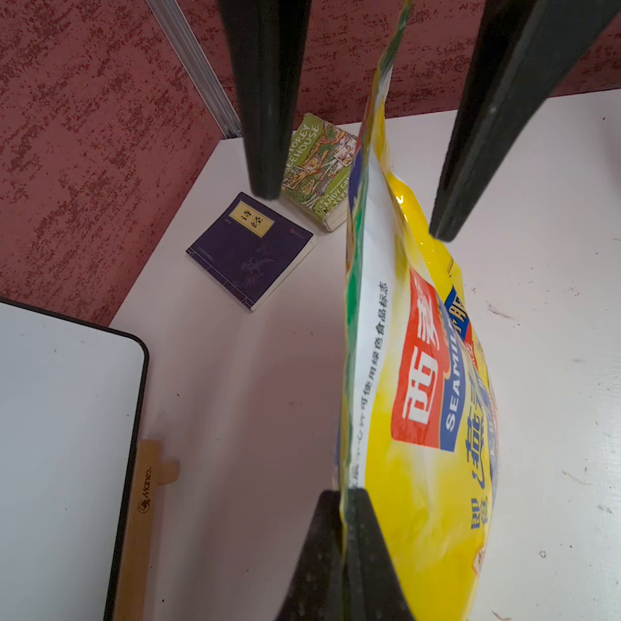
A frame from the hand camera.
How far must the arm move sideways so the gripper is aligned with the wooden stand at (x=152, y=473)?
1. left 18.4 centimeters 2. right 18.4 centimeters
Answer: 1
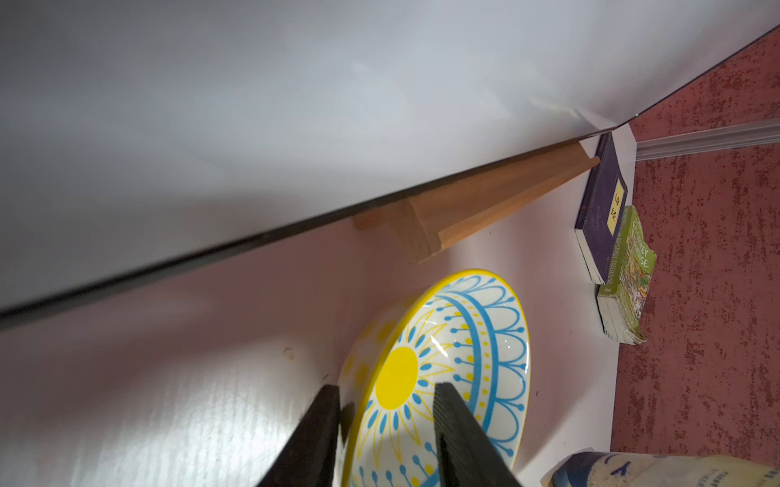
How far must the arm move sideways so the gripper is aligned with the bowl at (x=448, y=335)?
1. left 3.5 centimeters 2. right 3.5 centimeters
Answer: 2
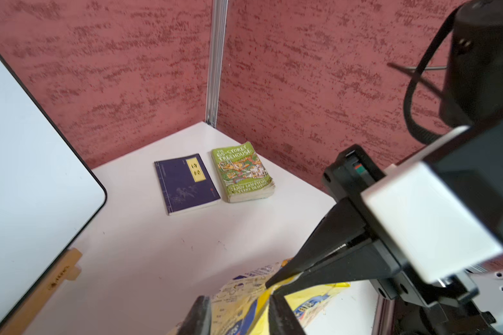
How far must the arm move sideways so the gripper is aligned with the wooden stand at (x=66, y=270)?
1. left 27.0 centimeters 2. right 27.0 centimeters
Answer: 1
